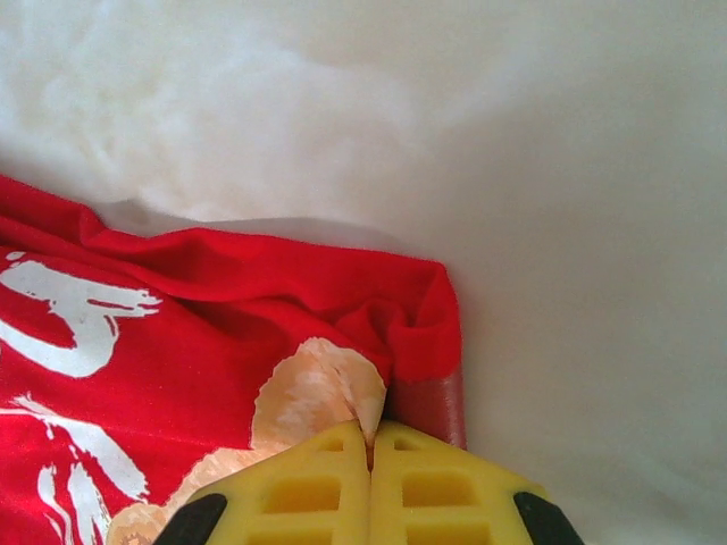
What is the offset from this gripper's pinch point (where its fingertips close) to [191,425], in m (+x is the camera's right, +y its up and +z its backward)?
(-0.042, 0.000, -0.012)

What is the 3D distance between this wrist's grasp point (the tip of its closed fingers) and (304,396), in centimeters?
1.7

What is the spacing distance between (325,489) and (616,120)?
0.232 feet

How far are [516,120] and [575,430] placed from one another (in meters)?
0.054

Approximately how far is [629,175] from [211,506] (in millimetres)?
76

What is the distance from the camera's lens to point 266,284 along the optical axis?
0.099 m

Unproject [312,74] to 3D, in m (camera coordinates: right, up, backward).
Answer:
(-0.010, 0.039, -0.085)

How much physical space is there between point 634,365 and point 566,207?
2.8 centimetres

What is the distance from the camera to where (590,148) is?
0.218 feet

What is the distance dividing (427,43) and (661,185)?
4.2cm

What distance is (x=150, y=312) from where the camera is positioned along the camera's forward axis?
0.110 metres

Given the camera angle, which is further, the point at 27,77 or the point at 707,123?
the point at 27,77

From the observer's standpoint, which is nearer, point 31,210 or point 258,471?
point 258,471

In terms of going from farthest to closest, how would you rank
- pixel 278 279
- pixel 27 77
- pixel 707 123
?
pixel 27 77 → pixel 278 279 → pixel 707 123

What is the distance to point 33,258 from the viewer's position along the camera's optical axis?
123 millimetres

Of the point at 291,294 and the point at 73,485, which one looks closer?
the point at 291,294

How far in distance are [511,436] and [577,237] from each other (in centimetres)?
3.9

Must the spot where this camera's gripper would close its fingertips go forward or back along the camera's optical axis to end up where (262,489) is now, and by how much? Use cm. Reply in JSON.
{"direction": "back", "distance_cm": 2.8}

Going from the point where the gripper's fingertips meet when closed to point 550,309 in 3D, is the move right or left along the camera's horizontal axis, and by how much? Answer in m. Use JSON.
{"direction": "right", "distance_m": 0.031}

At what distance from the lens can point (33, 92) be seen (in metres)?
0.131

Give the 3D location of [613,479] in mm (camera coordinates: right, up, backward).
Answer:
(44, -35, -77)

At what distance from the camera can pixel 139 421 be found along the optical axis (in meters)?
0.111

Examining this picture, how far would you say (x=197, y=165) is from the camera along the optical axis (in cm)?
10.6

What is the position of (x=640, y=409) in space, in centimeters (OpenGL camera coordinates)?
(4.5, -2.2, -7.2)

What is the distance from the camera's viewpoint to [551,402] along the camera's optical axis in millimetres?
79

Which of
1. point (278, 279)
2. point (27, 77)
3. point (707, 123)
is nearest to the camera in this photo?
point (707, 123)

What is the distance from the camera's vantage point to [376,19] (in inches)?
3.04
